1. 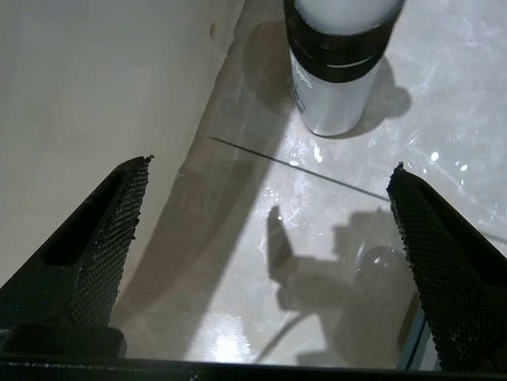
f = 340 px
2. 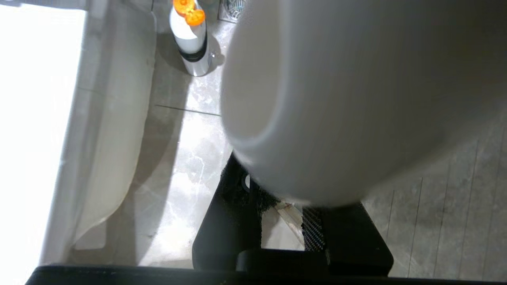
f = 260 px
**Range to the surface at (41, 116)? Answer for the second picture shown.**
0.218 m

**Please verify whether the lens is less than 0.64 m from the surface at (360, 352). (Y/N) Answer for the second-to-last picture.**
Y

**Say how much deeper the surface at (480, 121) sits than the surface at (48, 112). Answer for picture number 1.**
0.131 m

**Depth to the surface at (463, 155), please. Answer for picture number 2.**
0.750 m

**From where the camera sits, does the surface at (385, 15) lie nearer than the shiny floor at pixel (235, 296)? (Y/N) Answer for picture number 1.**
Y

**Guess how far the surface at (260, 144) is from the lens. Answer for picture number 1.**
0.352 m

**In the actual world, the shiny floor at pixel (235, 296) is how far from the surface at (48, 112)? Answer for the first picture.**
0.235 m

